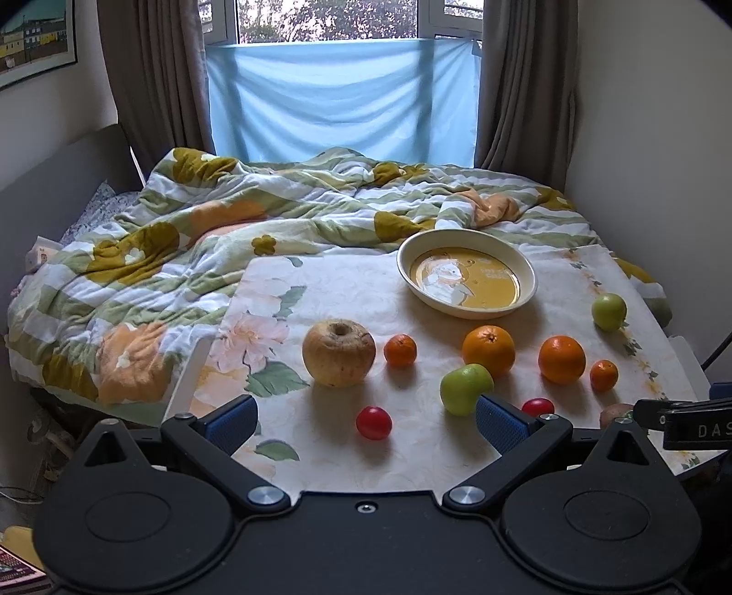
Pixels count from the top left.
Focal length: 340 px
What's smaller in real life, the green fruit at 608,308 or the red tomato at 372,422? The red tomato.
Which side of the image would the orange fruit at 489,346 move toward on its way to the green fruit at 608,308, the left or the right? Right.
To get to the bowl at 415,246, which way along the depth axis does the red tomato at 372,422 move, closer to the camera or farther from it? Farther.
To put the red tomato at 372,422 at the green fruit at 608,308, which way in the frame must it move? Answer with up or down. Up.
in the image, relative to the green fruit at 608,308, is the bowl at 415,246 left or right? Left.
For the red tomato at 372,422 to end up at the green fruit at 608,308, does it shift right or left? Right.
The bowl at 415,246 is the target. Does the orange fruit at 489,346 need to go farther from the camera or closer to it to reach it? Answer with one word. Farther.
